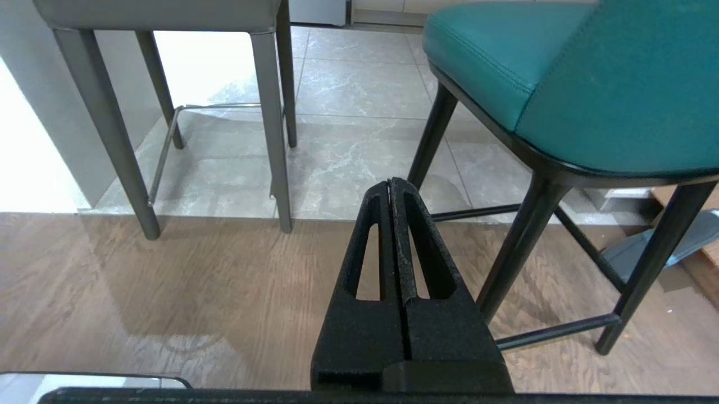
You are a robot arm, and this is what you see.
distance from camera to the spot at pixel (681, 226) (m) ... 0.580
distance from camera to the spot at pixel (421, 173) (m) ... 0.774
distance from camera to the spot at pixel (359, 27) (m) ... 2.388
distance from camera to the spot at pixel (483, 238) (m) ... 1.064
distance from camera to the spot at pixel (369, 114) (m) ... 1.567
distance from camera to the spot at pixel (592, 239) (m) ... 1.092
